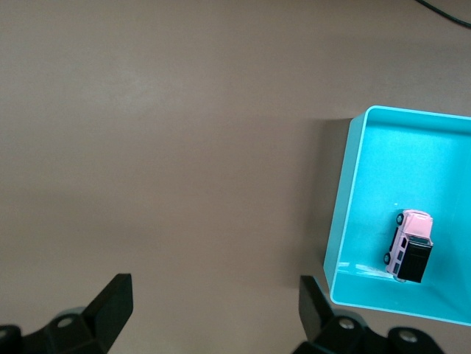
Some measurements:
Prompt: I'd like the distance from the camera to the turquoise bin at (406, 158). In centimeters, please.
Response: 52.2 cm

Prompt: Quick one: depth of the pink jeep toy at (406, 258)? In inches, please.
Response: 19.7 in

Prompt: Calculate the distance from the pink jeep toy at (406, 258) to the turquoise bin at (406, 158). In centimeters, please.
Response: 17.9 cm

